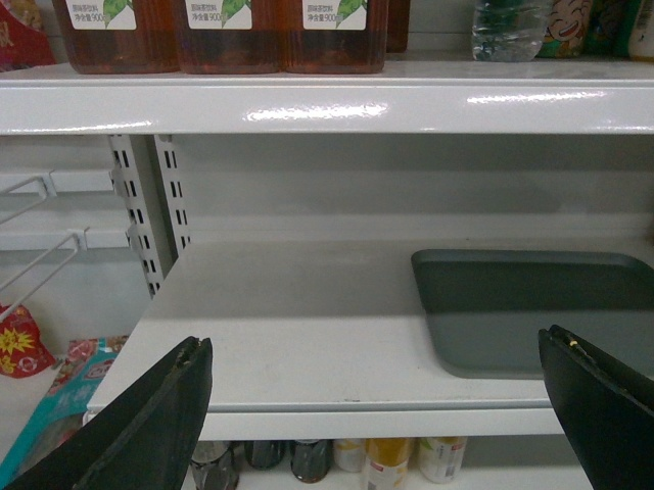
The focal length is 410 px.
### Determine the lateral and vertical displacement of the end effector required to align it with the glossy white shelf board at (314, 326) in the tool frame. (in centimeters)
3.4 cm left, then 25.0 cm down

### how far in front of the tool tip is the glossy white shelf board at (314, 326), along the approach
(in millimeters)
300 mm

